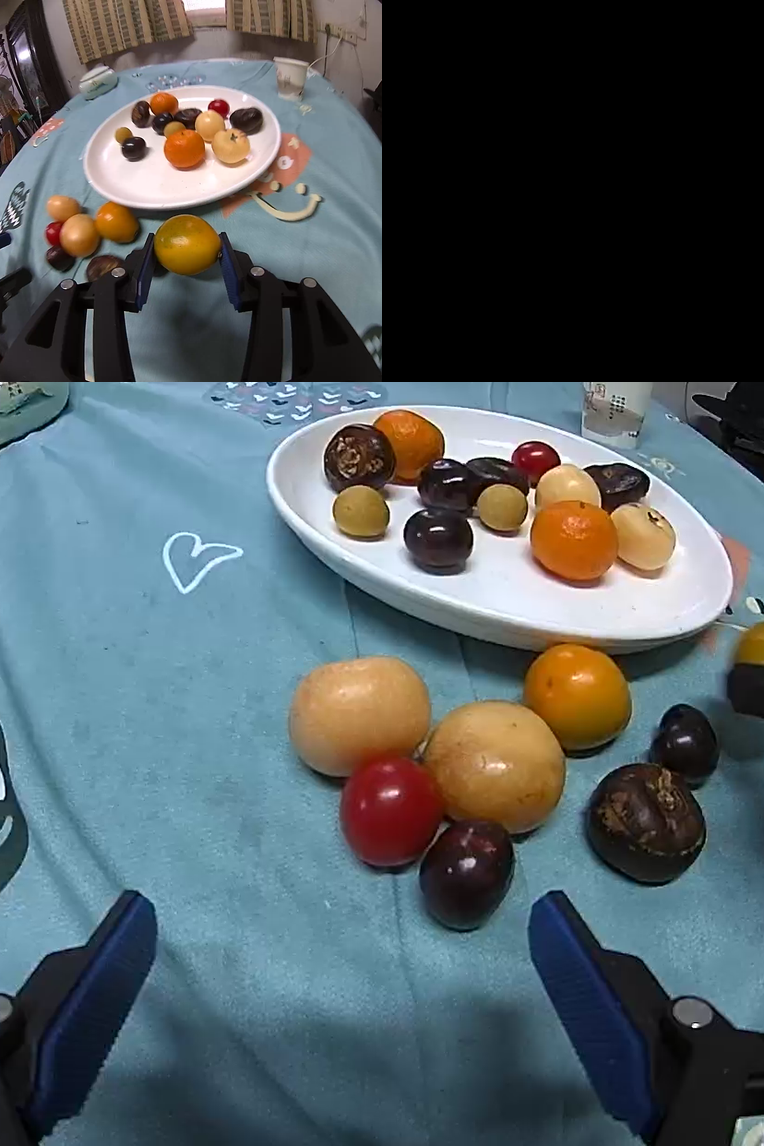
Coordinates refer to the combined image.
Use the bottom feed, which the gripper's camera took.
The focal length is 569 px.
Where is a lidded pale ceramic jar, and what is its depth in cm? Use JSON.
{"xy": [2, 392], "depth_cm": 36.3}
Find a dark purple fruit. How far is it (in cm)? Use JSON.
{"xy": [466, 872], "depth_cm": 14.6}
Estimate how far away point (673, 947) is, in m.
0.151
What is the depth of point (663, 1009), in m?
0.073
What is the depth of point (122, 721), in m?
0.201
